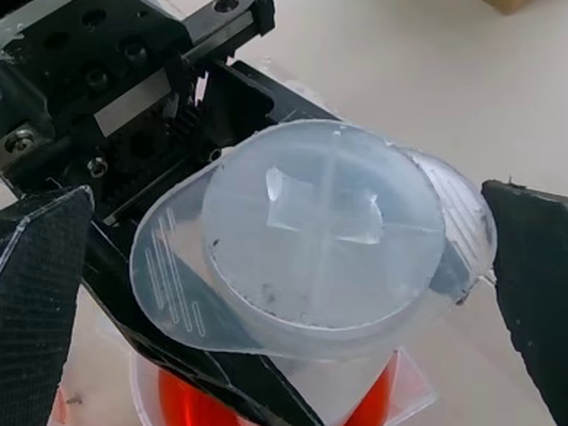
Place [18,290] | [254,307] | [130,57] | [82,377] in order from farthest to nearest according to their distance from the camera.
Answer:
1. [82,377]
2. [130,57]
3. [254,307]
4. [18,290]

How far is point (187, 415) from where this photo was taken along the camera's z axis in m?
0.216

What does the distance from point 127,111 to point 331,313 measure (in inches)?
2.67

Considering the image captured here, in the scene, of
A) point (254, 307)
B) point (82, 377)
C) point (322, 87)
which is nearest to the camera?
point (254, 307)

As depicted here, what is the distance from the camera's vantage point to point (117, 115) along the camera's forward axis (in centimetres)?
12.6

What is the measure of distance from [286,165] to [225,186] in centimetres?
1.1

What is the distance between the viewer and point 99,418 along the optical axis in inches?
10.89

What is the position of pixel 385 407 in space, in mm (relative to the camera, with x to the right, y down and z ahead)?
(36, 71, 217)

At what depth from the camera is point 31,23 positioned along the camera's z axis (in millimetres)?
121

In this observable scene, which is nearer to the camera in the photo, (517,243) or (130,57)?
(517,243)

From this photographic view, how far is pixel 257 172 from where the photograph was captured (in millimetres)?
99

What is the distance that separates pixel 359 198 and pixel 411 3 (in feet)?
1.158

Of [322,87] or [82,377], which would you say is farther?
[322,87]

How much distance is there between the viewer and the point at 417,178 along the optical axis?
0.098 metres

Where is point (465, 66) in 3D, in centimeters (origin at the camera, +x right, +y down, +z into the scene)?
(11.8, -9.6, 37.8)

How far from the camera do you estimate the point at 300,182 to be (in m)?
0.098

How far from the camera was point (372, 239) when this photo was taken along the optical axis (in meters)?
0.095

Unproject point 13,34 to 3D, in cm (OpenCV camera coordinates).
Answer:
(-6.0, -4.0, 11.8)

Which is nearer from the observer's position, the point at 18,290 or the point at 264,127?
the point at 18,290

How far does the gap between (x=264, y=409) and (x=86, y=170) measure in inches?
2.62

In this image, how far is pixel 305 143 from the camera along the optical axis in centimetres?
10.1

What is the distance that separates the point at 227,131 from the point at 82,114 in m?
0.042

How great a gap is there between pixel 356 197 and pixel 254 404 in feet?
0.143
